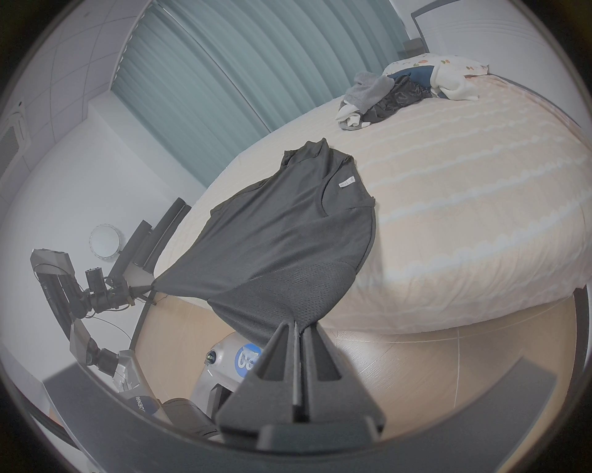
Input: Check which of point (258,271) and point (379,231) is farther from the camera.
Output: point (258,271)
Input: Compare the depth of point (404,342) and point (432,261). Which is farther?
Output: point (404,342)
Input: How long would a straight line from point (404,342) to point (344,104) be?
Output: 80.3cm
